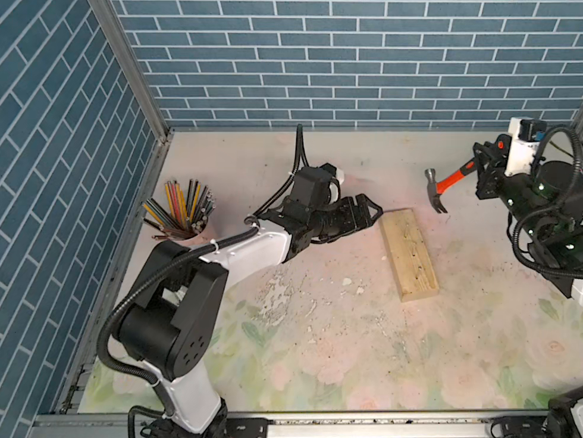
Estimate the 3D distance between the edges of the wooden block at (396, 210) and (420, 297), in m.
0.20
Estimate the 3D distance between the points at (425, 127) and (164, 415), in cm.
94.8
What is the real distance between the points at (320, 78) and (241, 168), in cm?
31.5
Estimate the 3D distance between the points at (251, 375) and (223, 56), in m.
0.72
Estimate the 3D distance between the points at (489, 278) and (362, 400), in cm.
37.0
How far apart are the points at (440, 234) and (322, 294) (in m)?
0.31
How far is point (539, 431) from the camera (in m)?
0.76
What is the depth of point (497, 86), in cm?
111.3
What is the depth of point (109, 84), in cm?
102.5
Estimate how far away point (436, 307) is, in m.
0.92
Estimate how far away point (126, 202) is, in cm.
109.1
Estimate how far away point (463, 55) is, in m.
1.07
